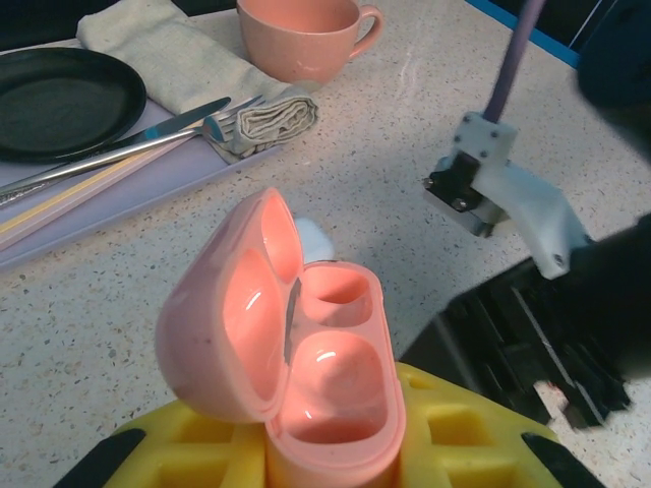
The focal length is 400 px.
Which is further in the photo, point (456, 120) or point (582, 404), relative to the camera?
point (456, 120)

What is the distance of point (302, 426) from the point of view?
0.213 feet

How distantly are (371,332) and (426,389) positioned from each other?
0.58 inches

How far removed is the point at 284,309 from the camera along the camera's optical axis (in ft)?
0.255

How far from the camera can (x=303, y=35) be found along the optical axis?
1.102 ft

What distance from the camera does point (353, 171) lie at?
358 millimetres

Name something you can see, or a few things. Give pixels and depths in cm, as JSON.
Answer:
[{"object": "salmon-pink charging case", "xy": [326, 356], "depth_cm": 7.4}, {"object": "rounded pink earbud", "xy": [341, 371], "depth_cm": 7.3}]

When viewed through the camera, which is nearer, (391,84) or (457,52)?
(391,84)

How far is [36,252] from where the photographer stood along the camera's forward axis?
0.255 m

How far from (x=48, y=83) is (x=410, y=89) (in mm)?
358

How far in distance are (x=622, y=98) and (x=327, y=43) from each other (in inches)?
11.89

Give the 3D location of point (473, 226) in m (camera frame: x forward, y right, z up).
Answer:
(0.185, 0.069, 0.008)

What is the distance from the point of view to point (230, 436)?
71mm

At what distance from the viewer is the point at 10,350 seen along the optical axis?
22.9 cm

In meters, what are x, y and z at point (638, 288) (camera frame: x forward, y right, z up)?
(0.136, 0.109, -0.016)

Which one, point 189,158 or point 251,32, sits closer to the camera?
point 189,158

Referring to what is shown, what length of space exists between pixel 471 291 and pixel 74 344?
0.228 metres

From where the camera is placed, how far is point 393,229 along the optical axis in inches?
12.83
